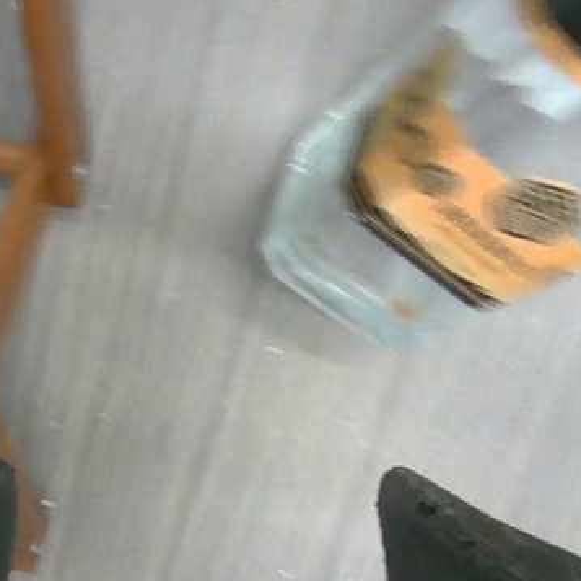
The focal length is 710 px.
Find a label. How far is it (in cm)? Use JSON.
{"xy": [482, 225], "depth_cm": 16.6}
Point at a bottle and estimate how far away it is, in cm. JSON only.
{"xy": [568, 119], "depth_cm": 14.0}
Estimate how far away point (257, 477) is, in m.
0.291
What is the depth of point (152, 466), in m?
0.295
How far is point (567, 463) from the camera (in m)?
0.276
